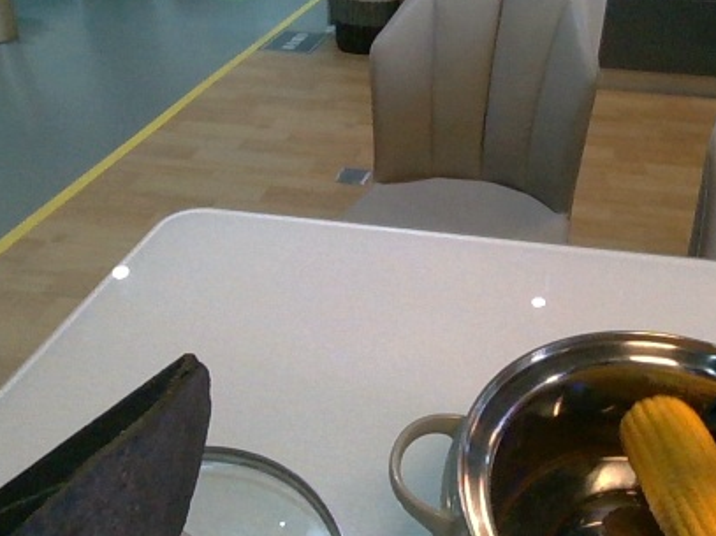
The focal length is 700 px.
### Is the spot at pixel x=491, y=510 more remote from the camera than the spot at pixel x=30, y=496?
Yep.

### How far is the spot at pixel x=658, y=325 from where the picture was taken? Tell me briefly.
67.2cm from the camera.

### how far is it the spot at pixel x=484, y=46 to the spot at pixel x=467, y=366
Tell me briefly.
~100.0cm

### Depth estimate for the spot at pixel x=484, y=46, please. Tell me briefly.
Estimated at 145.0cm.

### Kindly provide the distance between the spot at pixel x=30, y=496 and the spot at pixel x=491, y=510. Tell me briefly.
~30.0cm

